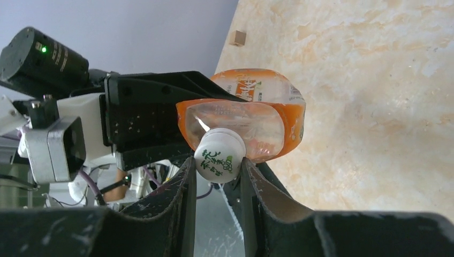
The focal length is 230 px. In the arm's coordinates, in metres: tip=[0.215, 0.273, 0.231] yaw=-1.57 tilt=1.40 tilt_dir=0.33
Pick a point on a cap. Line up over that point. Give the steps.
Cap: pixel (219, 155)
Going straight down, the gripper lands at: (398, 181)
Offset right in the picture ~ 0.011 m (as if seen from straight overhead; perspective puts the point's pixel left of the landing spot)
Offset up in the picture ~ 0.002 m
Picture right, in the arm's axes = (cos(yaw), sin(yaw)) = (cos(-1.57), sin(-1.57)) = (0.001, -1.000)
Picture up, in the arm's axes = (-sin(yaw), cos(yaw)) = (1.000, 0.001)
Move = offset right * picture right + offset up * picture up = 0.011 * (0.001, -1.000) + 0.002 * (1.000, 0.001) = (0.002, -0.011) m
Goal = tip + move = (0.215, 0.273) + (0.002, -0.011) = (0.217, 0.262) m
Length of the move = sqrt(0.002**2 + (-0.011)**2) = 0.011 m
Lined up before moving (within 0.02 m)? 0.011 < 0.02, so yes
